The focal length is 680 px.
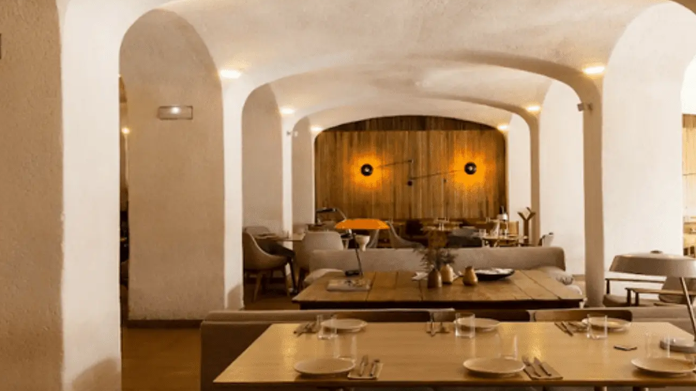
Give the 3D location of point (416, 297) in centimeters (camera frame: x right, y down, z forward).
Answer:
(47, 70, 464)

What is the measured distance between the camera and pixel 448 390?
11.2 ft

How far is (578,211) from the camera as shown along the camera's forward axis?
11155 millimetres

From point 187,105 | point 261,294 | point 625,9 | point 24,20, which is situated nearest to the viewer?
point 24,20

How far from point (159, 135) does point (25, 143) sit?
11.4 ft

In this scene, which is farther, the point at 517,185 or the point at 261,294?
the point at 517,185

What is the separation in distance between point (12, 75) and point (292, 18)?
2865 millimetres

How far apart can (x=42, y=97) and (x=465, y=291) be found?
2.96 m

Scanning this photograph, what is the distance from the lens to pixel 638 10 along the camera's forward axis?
230 inches

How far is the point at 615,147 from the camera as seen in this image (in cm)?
721

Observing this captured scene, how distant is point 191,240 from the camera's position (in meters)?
7.35

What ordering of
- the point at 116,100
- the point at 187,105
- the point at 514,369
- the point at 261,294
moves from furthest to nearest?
the point at 261,294, the point at 187,105, the point at 116,100, the point at 514,369

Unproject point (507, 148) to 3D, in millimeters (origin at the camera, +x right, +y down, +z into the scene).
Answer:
(3507, -1022, 14772)

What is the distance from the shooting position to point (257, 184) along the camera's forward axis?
11.8m

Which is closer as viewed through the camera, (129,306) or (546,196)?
(129,306)

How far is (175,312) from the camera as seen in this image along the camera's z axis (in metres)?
7.37

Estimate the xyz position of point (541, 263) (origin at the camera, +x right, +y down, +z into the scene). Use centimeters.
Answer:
(215, 76, 742)

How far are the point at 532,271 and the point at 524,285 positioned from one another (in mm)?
1004

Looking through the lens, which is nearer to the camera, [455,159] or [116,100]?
[116,100]

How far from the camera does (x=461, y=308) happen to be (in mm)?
4689

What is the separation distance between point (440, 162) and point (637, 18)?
946 cm

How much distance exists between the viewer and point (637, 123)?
723 cm

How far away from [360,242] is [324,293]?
2274mm
